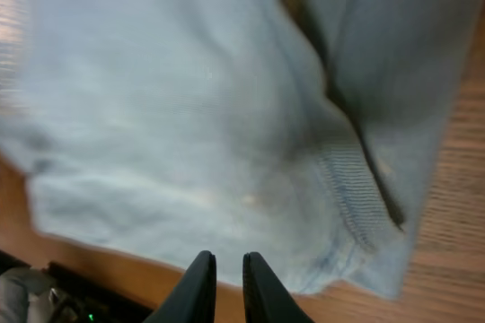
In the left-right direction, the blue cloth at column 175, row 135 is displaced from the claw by 0.031 meters left.
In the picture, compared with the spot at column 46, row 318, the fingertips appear higher.
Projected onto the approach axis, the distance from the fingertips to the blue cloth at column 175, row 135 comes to 0.088 meters.
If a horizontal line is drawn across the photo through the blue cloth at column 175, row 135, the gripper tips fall below it.
